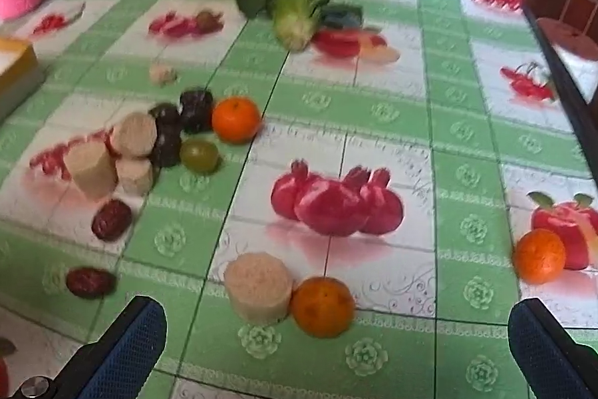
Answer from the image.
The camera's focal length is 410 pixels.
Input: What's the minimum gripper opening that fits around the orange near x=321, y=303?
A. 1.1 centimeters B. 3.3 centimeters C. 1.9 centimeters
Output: B
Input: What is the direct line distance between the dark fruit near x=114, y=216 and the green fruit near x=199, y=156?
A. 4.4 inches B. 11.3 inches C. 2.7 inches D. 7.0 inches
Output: C
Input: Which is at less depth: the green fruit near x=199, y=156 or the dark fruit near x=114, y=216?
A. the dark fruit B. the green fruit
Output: A
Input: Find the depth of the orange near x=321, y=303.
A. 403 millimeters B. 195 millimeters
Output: B
